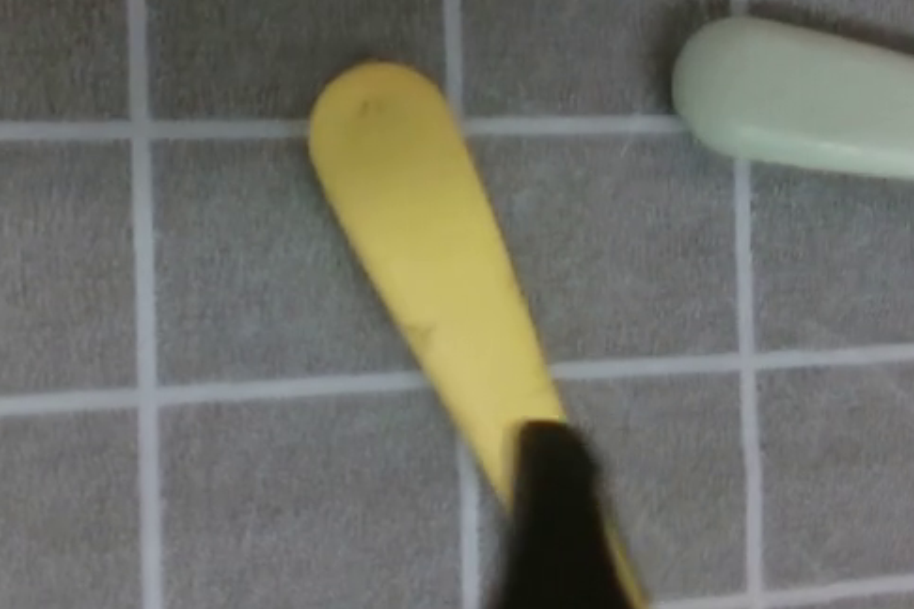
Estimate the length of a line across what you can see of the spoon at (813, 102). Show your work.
Actual size ~ 2.4 cm
Endpoints: (805, 167), (823, 33)
Size in the image = sqrt((823 - 805)**2 + (167 - 33)**2) = 135 px
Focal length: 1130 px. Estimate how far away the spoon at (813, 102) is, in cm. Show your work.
Distance = focal length * actual size / size in the image = 1130 * 2.4 / 135 = 20.1 cm
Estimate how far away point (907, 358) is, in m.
0.207
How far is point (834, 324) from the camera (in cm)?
20.4
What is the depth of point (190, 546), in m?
0.178
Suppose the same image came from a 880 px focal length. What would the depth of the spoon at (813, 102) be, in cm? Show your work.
Distance = focal length * actual size / size in the image = 880 * 2.4 / 135 = 15.6 cm
